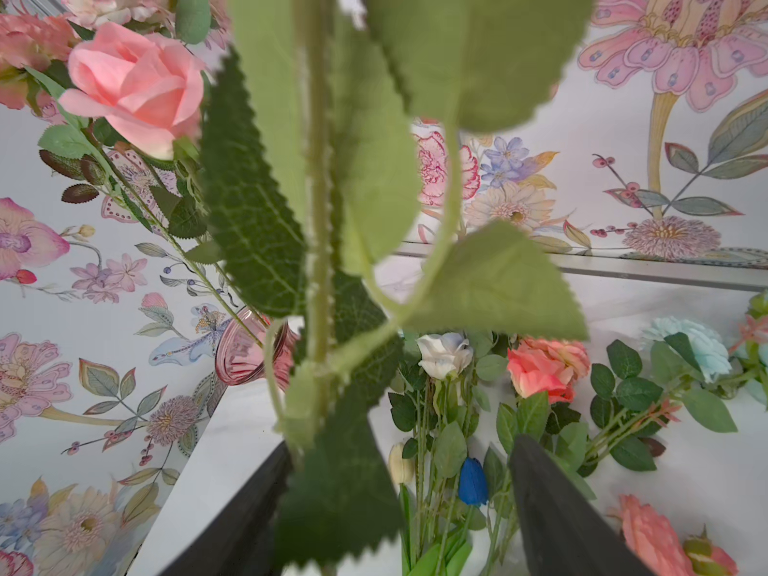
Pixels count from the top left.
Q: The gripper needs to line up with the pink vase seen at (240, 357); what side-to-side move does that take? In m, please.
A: left by 0.189 metres
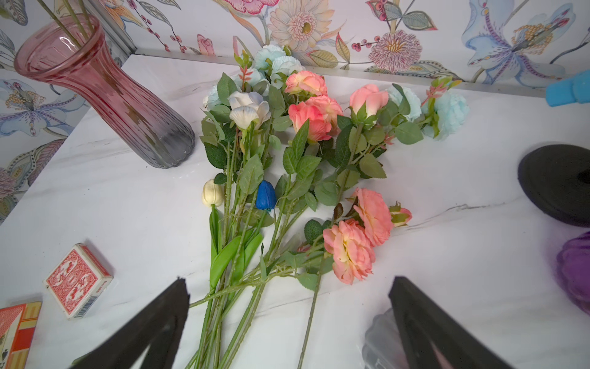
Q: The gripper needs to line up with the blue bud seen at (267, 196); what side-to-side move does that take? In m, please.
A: left by 0.035 metres
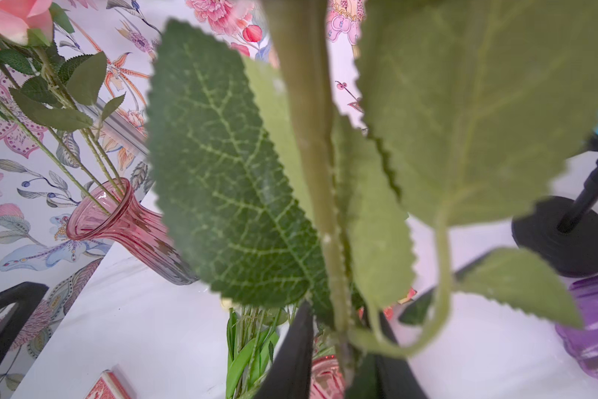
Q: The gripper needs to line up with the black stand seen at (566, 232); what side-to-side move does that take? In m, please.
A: right by 0.316 metres
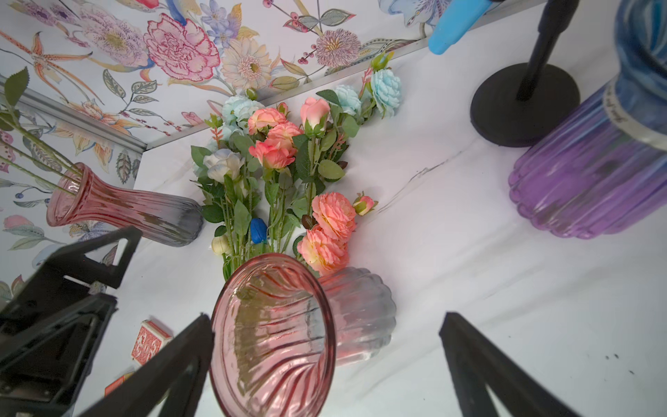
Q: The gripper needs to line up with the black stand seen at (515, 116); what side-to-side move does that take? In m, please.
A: right by 0.242 metres
